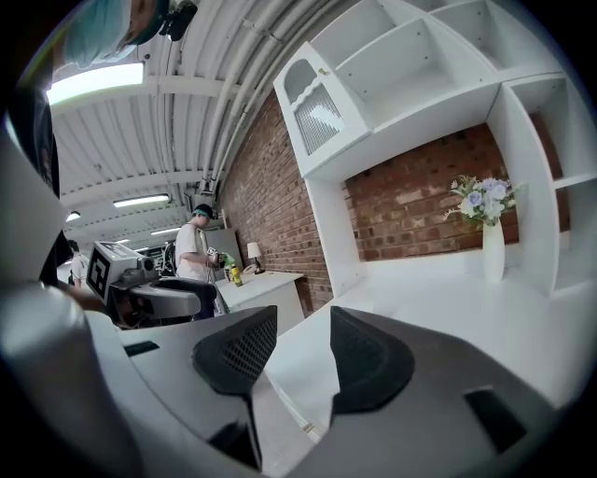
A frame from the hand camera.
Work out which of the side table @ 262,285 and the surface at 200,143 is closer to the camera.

the side table @ 262,285

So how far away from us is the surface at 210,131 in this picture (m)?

1.314 m

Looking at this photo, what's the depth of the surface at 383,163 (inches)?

22.6 in

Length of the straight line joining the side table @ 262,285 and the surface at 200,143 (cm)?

245.9 cm

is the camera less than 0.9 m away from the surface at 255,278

nope

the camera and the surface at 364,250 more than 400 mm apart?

yep

